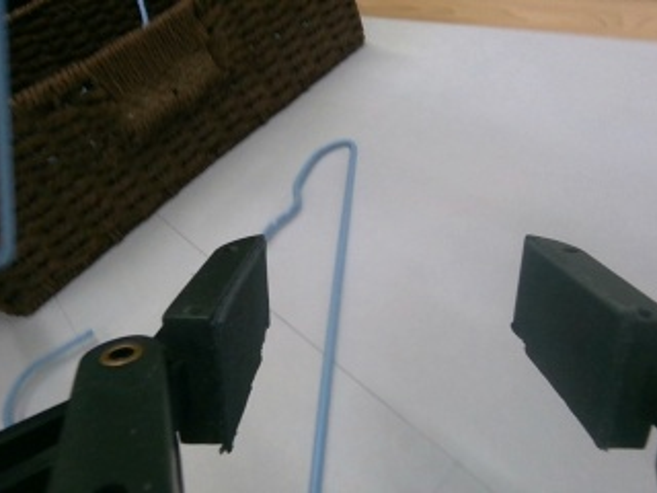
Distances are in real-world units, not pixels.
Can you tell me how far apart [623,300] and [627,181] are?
0.19 m

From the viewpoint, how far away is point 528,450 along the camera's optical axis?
6.43 inches

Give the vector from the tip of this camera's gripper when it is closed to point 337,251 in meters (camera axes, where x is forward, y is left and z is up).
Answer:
(0.152, 0.009, 0.003)

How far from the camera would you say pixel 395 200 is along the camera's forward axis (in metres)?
0.28

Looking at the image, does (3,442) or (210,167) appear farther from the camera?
(210,167)

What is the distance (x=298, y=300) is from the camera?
0.819 ft

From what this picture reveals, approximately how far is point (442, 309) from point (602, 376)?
0.471ft

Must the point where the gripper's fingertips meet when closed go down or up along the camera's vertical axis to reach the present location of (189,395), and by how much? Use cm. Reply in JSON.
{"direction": "down", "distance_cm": 1.8}

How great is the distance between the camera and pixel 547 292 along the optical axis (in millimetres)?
89

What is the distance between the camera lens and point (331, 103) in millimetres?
374

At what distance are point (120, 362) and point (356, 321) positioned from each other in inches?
6.57

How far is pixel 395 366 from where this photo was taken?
204mm

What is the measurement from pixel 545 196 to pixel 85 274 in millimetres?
314

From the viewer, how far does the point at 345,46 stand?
41.0 centimetres

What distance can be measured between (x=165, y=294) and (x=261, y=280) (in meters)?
0.21

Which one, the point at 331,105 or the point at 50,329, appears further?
the point at 331,105

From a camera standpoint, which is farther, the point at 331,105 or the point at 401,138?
the point at 331,105

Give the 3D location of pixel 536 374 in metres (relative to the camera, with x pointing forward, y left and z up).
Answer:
(0.180, -0.086, -0.053)

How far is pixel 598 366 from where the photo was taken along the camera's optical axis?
0.239ft

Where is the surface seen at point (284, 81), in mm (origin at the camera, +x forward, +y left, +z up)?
(384, 37, 142)

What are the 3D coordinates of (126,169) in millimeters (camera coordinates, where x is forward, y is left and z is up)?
(331, 146, 56)

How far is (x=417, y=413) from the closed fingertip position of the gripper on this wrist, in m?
0.10

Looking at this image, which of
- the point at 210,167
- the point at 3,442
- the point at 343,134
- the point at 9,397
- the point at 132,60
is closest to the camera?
the point at 3,442

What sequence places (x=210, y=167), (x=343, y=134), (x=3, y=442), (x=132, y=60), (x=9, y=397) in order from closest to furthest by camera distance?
(x=3, y=442) < (x=9, y=397) < (x=132, y=60) < (x=343, y=134) < (x=210, y=167)

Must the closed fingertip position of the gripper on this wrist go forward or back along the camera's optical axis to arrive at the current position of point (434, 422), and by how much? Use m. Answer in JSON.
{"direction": "forward", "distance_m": 0.071}

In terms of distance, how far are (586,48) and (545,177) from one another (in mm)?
136

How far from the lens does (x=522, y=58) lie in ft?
1.07
